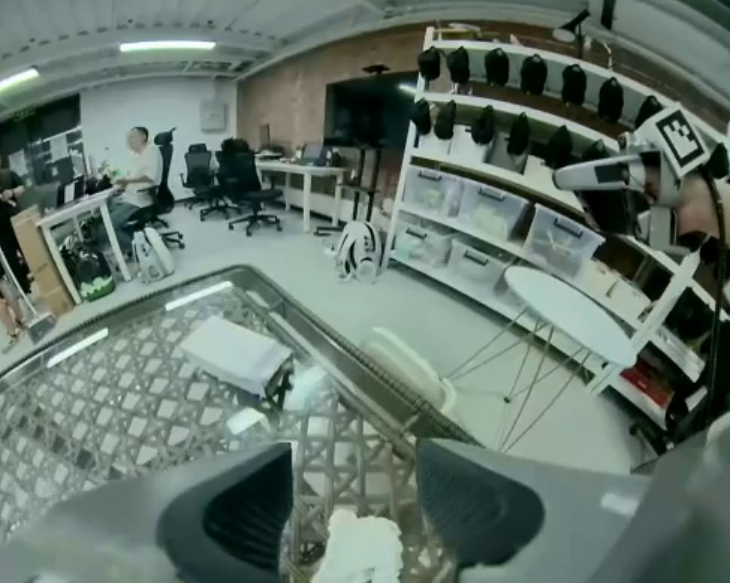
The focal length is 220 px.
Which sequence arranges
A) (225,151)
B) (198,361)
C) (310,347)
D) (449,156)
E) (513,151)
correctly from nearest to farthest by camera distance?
(198,361)
(310,347)
(513,151)
(449,156)
(225,151)

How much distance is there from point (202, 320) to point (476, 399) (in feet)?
3.819

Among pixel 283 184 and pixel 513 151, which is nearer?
pixel 513 151

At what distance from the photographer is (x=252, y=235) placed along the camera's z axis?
241.4cm

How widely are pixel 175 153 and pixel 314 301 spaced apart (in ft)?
15.172

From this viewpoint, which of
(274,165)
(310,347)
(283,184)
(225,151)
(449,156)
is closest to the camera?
(310,347)

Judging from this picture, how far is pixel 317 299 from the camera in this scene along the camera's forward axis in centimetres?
150.6

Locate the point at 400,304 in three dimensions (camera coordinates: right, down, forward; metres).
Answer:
(0.251, 0.088, 1.611)

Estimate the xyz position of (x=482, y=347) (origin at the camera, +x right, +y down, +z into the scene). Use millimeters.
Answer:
(755, 338, 1339)

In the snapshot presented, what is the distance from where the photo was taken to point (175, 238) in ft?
7.108

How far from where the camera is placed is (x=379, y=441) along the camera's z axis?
0.674ft

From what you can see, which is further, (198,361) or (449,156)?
(449,156)

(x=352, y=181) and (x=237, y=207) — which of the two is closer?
(x=352, y=181)

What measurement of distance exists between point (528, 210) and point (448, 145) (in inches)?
28.68

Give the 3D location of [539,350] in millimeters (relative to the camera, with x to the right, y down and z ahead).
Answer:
(1268, 380, 1391)

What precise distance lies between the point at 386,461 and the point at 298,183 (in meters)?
3.791

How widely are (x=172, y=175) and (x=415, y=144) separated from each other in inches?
182.08

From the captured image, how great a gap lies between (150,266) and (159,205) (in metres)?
0.770

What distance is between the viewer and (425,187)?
5.261 feet

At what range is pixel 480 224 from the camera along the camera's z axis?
1.462 meters

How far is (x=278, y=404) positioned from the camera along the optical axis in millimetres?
220

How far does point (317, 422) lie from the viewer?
8.34 inches

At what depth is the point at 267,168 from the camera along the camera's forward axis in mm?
2639
